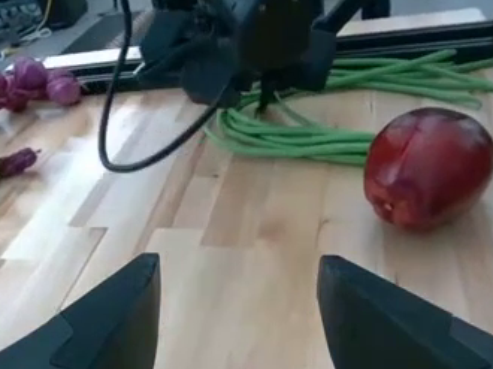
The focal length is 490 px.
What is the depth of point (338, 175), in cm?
41.3
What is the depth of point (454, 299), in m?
0.290
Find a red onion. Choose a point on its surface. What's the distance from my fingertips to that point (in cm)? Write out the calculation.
Where the fingertips would meet: pixel (241, 274), depth ≈ 11.0 cm
Red onion: pixel (432, 166), depth ≈ 30.4 cm
Ahead = object depth - fingertip depth = 30.4 - 11.0 = 19.4 cm
Right of the fingertips ≈ 13.9 cm
Down from the fingertips ≈ -3.4 cm
Total distance = √(ahead² + right² + down²) = √(19.4² + 13.9² + (-3.4)²) = 24.1 cm
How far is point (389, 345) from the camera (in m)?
0.075
